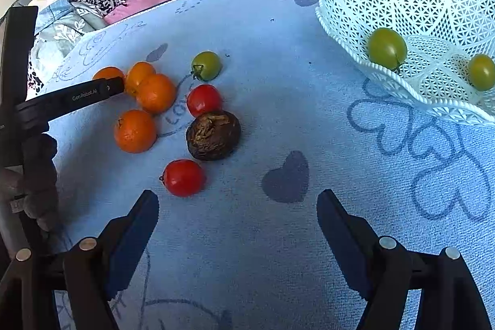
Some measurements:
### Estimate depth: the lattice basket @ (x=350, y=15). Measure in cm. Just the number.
19.6

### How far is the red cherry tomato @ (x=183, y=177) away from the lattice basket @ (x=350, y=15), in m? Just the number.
0.202

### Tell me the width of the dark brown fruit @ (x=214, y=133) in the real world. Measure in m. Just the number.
0.039

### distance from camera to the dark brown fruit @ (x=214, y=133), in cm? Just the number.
16.9

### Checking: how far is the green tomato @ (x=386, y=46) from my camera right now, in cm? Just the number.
15.5

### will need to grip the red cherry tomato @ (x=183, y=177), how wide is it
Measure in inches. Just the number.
1.1

